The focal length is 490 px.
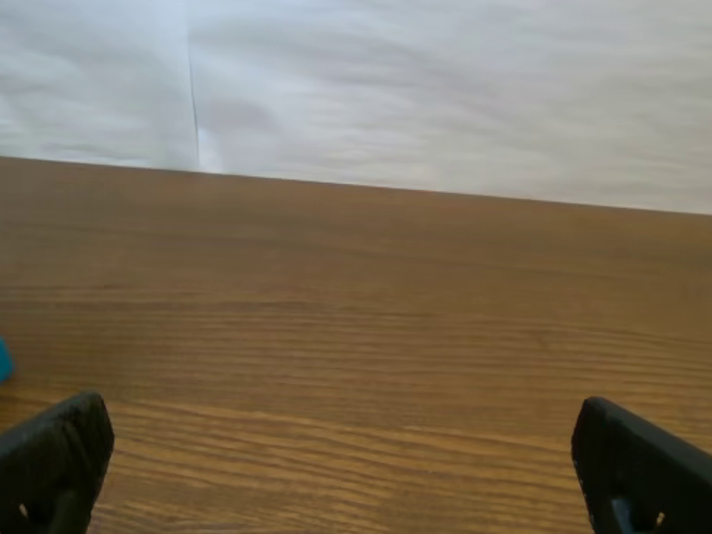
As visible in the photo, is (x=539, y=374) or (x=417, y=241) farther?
(x=417, y=241)

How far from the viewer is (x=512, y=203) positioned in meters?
0.617

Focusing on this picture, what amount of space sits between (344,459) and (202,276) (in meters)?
0.228

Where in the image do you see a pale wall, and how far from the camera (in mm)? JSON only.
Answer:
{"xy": [462, 89], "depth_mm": 568}

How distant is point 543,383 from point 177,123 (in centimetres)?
51.9

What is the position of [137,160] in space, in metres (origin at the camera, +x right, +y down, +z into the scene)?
(-0.293, -0.142, 0.641)

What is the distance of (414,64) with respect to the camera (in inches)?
21.92

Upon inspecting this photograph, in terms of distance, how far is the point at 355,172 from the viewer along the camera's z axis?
63.2 centimetres

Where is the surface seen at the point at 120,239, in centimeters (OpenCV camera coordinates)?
(-23.8, -2.8, 48.2)

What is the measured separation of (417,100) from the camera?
1.896 feet

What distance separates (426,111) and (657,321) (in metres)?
0.332

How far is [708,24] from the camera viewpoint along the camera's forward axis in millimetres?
514

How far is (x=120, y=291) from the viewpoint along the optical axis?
0.409 metres

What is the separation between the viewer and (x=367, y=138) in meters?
0.607

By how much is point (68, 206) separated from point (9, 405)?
0.299 meters

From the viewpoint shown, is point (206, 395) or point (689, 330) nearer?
point (206, 395)

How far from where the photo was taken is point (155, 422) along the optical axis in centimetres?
29.6

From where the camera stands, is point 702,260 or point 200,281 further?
point 702,260
